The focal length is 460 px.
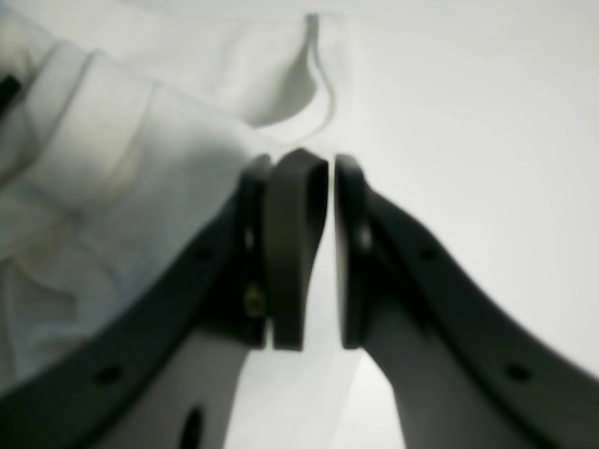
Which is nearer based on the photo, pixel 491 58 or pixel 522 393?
pixel 522 393

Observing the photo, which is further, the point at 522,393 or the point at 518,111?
the point at 518,111

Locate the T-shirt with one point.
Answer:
(116,134)

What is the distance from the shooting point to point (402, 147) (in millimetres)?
255

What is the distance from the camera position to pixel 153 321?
7.0 centimetres

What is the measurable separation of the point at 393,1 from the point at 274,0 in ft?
0.221

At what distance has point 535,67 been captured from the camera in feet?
0.857

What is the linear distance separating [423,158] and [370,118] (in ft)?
0.124

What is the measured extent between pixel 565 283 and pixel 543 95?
0.111 meters

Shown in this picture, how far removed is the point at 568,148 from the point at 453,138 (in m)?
0.070

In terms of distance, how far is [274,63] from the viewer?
243mm

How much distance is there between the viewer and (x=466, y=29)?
0.848 feet

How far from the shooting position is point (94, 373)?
60 millimetres

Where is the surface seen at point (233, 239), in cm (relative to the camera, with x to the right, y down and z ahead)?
(-1.3, 0.3, 9.0)

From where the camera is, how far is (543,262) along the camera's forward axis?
0.857 feet

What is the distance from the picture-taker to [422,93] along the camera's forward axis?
25.7 cm

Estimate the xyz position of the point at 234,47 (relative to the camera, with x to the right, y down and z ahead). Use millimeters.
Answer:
(-34, -94, 241)
